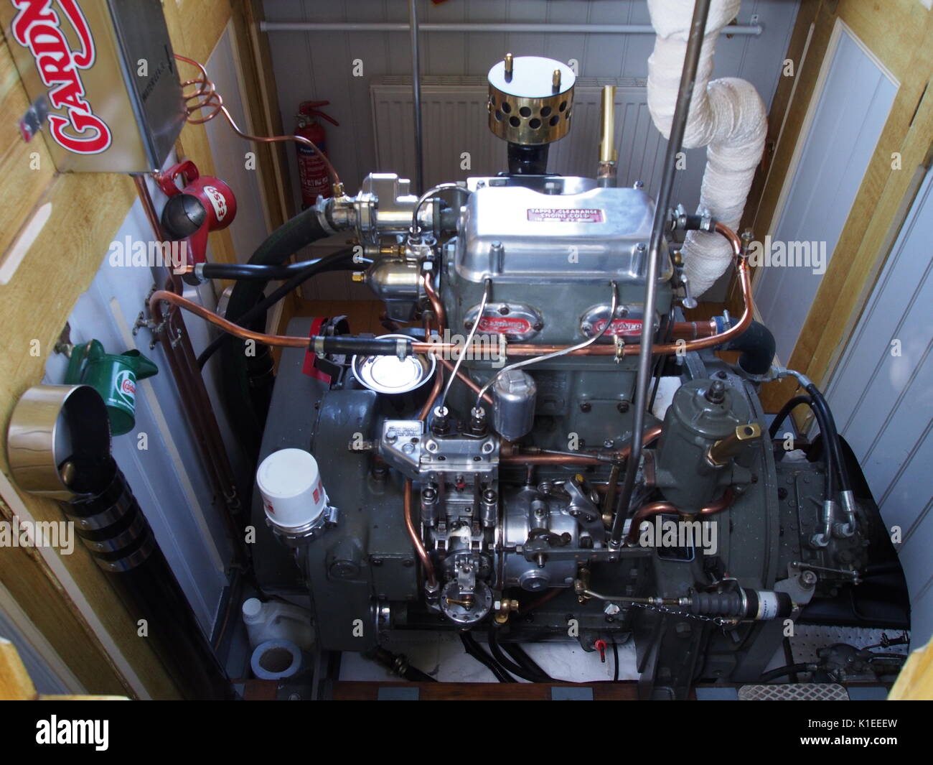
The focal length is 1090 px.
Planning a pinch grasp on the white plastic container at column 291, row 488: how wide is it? 0.3 feet
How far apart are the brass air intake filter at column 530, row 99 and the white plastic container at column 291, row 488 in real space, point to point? 2.4 feet
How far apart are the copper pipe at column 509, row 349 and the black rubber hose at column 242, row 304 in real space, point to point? 2.1 feet
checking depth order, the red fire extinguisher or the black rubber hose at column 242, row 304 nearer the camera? The black rubber hose
